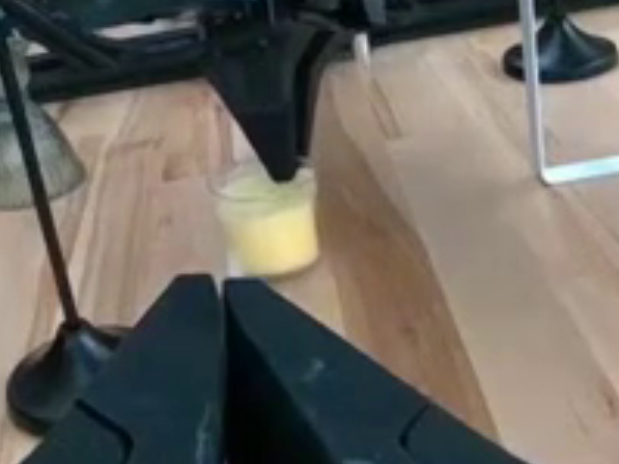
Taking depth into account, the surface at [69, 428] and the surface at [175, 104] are 25.6 in apart.
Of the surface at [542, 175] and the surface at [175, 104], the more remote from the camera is the surface at [175, 104].
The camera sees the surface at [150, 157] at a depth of 24.8 in.
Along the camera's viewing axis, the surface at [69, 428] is 2.8 in out.
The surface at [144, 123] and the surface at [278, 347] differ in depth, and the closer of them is the surface at [278, 347].
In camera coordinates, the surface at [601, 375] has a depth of 15.5 in.
